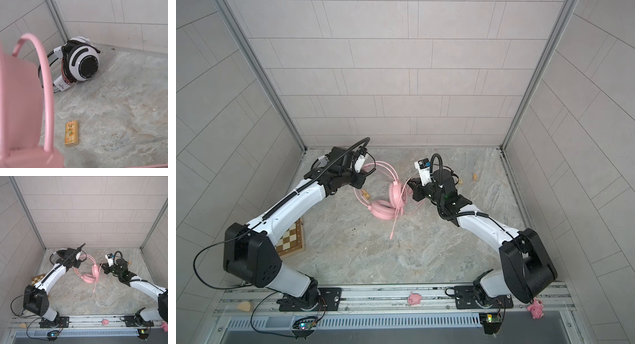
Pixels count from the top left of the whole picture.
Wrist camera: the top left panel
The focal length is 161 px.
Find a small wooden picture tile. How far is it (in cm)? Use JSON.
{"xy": [72, 134], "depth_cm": 38.0}
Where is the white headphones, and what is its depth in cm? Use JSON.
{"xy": [85, 63], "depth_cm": 45.8}
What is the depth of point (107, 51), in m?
0.58
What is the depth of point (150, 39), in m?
0.51
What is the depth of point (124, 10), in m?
0.50
